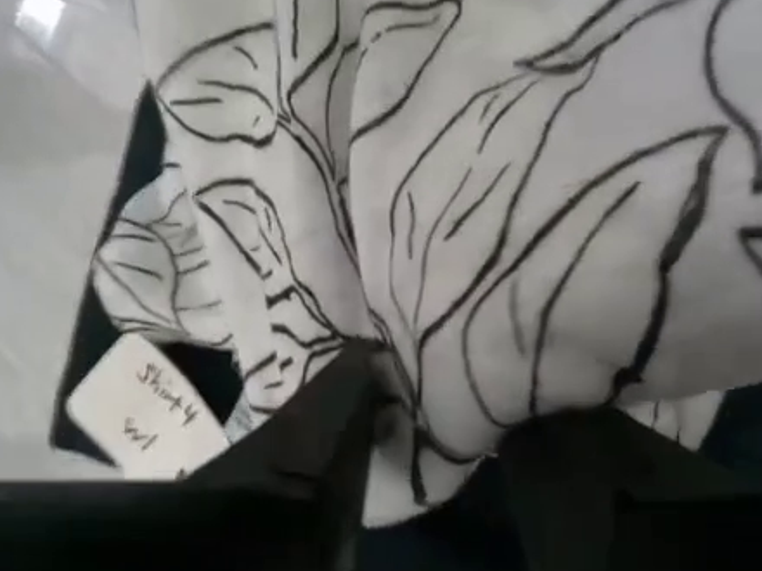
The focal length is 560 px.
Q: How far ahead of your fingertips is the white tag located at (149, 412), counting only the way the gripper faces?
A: 0.05 m
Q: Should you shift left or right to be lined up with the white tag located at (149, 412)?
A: left
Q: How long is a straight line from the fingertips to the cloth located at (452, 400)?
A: 0.02 m
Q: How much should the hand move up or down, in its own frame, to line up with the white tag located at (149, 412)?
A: 0.05 m down
